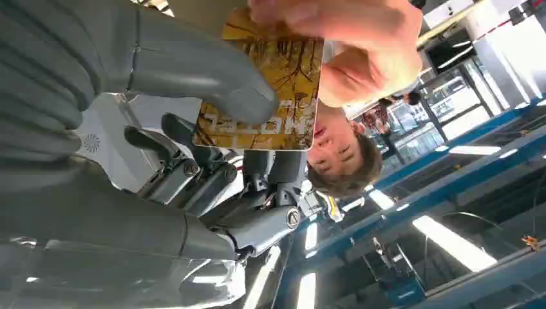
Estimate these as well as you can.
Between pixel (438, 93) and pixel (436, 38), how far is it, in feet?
8.7

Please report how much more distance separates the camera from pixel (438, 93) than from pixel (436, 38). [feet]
7.4

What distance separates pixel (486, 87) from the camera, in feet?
15.0

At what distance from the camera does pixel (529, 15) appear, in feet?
13.5

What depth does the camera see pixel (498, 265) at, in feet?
6.7

